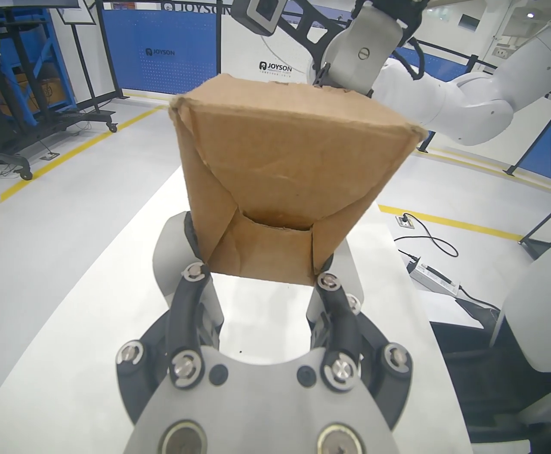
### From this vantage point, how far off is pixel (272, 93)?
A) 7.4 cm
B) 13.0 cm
A)

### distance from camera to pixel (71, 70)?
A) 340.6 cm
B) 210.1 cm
B)

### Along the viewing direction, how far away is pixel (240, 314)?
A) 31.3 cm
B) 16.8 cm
A)

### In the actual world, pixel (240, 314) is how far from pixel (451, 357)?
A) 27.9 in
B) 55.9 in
A)

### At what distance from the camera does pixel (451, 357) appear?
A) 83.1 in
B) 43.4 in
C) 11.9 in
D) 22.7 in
D)

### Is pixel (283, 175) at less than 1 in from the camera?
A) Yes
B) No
B)

